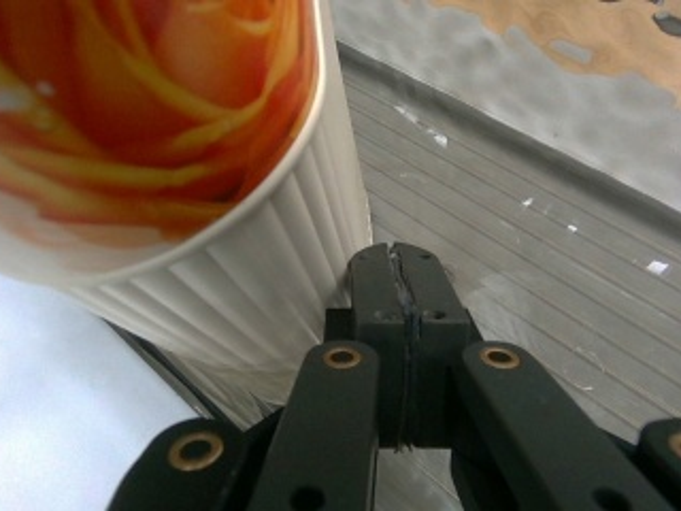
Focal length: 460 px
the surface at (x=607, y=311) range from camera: 6 inches.
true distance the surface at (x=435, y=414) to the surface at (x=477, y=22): 6 inches.
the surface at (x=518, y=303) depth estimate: 6 inches.
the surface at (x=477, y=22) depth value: 7 inches.
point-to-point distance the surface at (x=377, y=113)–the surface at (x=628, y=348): 5 inches.
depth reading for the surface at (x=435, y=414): 3 inches.
